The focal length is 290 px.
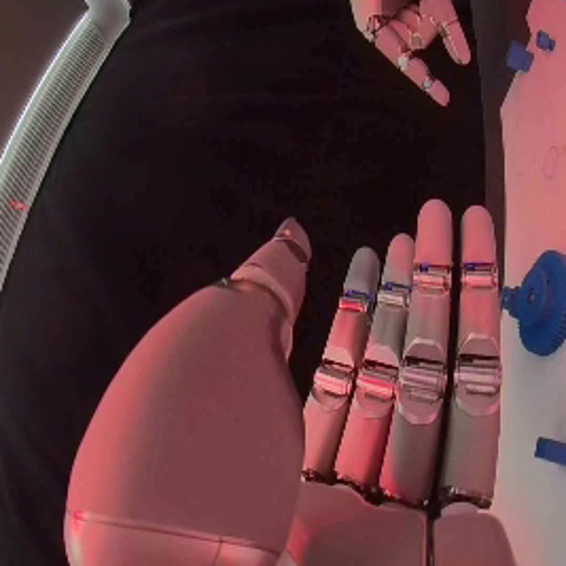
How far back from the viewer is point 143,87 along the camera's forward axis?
933 mm

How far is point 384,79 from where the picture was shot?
0.685m

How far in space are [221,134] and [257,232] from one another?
28.1 cm

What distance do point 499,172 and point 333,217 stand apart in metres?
0.374

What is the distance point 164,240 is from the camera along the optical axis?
2.362ft

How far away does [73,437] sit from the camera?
2.128 feet

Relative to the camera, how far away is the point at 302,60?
0.764 m

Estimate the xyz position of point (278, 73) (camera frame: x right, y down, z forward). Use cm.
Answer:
(-1.0, -49.1, 77.2)

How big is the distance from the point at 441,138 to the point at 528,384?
58.1 cm

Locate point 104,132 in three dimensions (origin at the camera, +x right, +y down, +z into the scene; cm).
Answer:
(-66.6, -47.0, 92.7)

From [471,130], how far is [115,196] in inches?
40.26

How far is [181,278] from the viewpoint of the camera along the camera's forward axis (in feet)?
2.234

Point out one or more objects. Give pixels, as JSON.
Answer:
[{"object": "gear", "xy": [547, 302]}]

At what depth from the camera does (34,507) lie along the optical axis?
2.017 ft

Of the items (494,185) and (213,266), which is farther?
(213,266)

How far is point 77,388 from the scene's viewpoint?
68.3cm

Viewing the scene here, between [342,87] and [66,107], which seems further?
[66,107]

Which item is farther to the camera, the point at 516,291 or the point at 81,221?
the point at 81,221
